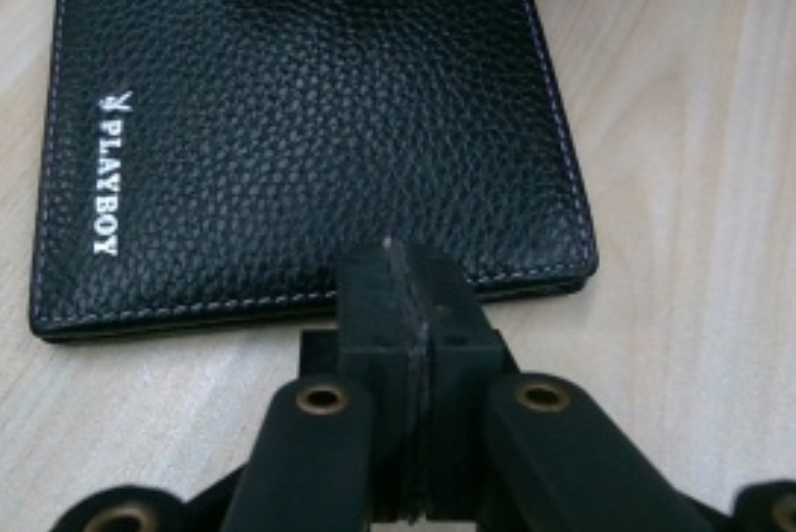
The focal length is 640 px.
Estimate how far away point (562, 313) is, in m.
0.115
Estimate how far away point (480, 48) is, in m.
0.128
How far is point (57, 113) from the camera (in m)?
0.123
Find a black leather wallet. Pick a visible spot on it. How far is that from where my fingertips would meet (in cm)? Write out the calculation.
Where the fingertips would meet: at (395, 292), depth ≈ 11.4 cm
Black leather wallet: at (304, 110), depth ≈ 12.2 cm
Forward = object depth - fingertip depth = 12.2 - 11.4 = 0.8 cm
Right of the fingertips ≈ -1.7 cm
Down from the fingertips ≈ -3.4 cm
Distance = √(forward² + right² + down²) = √(0.8² + (-1.7)² + (-3.4)²) = 3.9 cm
